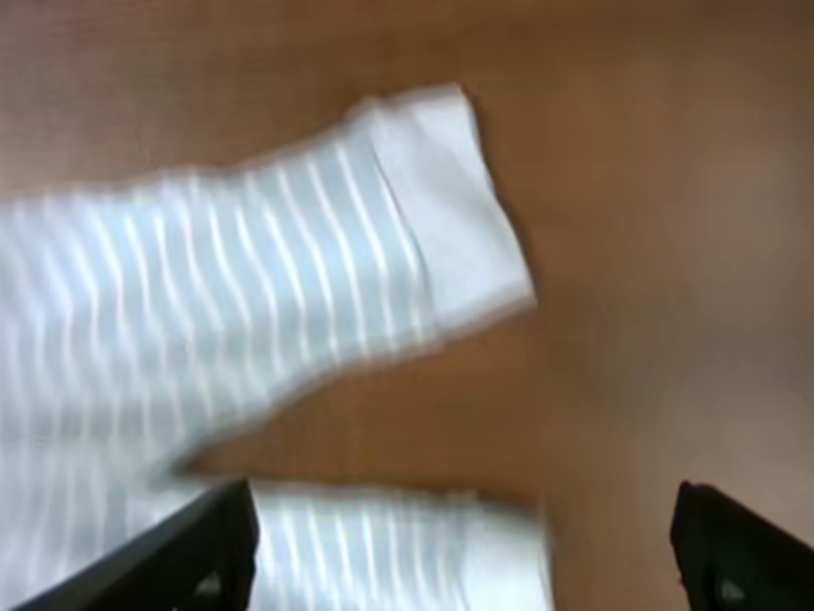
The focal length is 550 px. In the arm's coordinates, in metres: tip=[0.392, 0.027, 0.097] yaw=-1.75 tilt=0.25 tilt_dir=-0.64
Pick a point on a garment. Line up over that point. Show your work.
Garment: pixel (165, 297)
Spot straight below the gripper: (446, 340)
Error right in the picture ~ -0.095 m
Error up in the picture ~ 0.017 m
Picture right, in the arm's axes = (cos(yaw), sin(yaw)) = (cos(-1.75), sin(-1.75)) = (-0.178, -0.984)
Picture up, in the arm's axes = (-sin(yaw), cos(yaw)) = (0.984, -0.178)
Move = error right * picture right + error up * picture up = -0.095 * (-0.178, -0.984) + 0.017 * (0.984, -0.178) = (0.034, 0.090) m
Target = tip + move = (0.392, 0.027) + (0.034, 0.090) = (0.426, 0.117) m
Distance to move = sqrt(0.034**2 + 0.090**2) = 0.096 m
Lined up already (within 0.02 m)? 0.096 >= 0.02, so no
